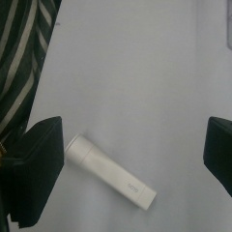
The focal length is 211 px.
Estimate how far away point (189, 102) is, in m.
0.232
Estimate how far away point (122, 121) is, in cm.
21.8
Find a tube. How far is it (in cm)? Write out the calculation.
Position in the image: (110, 171)
Endpoints: (68, 143), (153, 199)
Apparent size = sqrt((153 - 68)**2 + (199 - 143)**2) = 102 px
Actual size ~ 8.8 cm
Depth = focal length * actual size / apparent size = 211 * 8.8 / 102 = 18.2 cm
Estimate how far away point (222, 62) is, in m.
0.251
